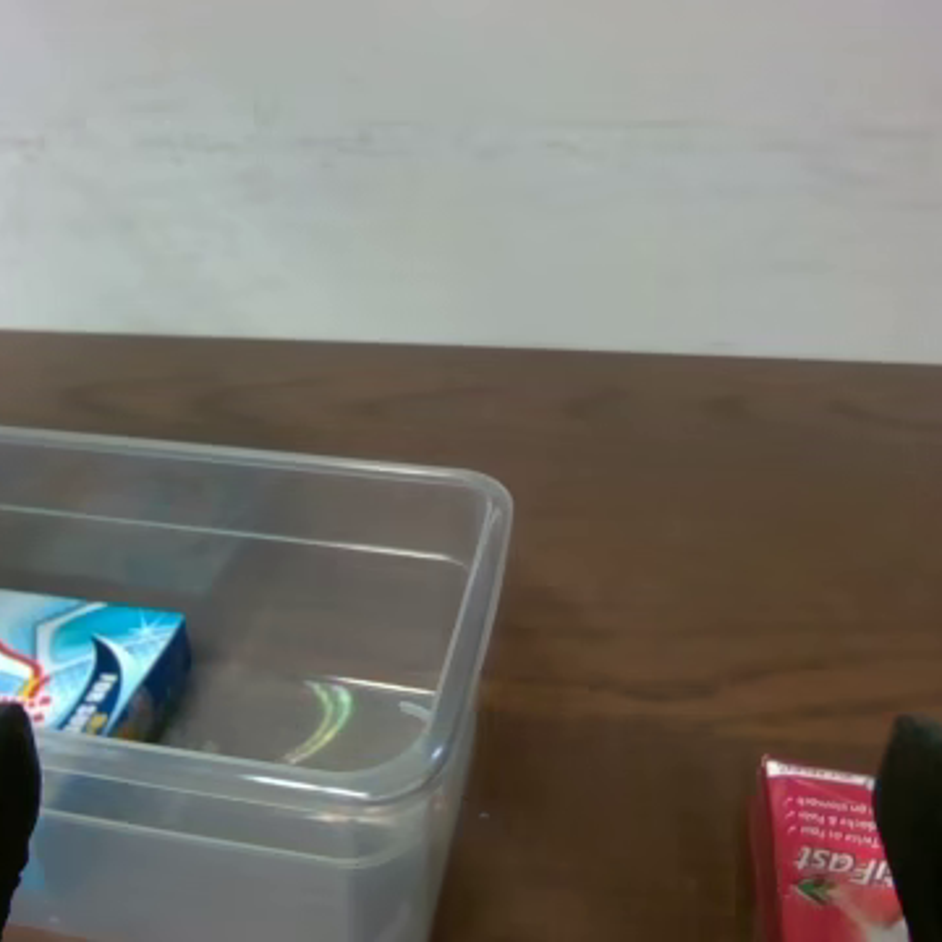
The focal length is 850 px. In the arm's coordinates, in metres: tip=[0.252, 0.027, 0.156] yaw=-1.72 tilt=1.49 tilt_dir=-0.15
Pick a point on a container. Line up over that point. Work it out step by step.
Container: pixel (414, 603)
Where the gripper would land: below the image
Gap right in the image ≈ -0.022 m
Gap up in the image ≈ 0.177 m
Image right, in the arm's axes = (cos(yaw), sin(yaw)) = (cos(-1.72), sin(-1.72)) = (-0.149, -0.989)
Image up, in the arm's axes = (-sin(yaw), cos(yaw)) = (0.989, -0.149)
Move = gap right · image right + gap up · image up = -0.022 · (-0.149, -0.989) + 0.177 · (0.989, -0.149) = (0.178, -0.005) m
Goal = tip + move = (0.252, 0.027) + (0.178, -0.005) = (0.430, 0.022) m
Length of the move = √(0.178² + (-0.005)²) = 0.178 m
Lined up before the move (within 0.02 m)? 0.178 ≥ 0.02, so no
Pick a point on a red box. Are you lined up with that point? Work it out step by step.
Red box: pixel (830, 851)
Where the gripper would land: below the image
Gap right in the image ≈ 0.095 m
Gap up in the image ≈ 0.085 m
Image right, in the arm's axes = (cos(yaw), sin(yaw)) = (cos(-1.72), sin(-1.72)) = (-0.149, -0.989)
Image up, in the arm's axes = (-sin(yaw), cos(yaw)) = (0.989, -0.149)
Move = gap right · image right + gap up · image up = 0.095 · (-0.149, -0.989) + 0.085 · (0.989, -0.149) = (0.070, -0.107) m
Goal = tip + move = (0.252, 0.027) + (0.070, -0.107) = (0.322, -0.080) m
Length of the move = √(0.070² + (-0.107)²) = 0.128 m
Lined up (within 0.02 m)? 0.128 ≥ 0.02, so no
